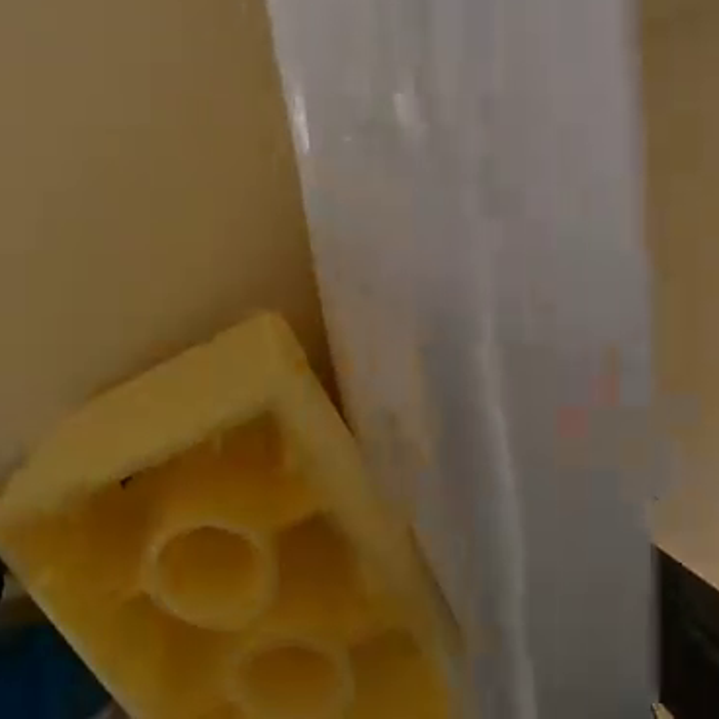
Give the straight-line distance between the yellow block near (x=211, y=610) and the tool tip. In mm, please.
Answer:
Looks like 24 mm.
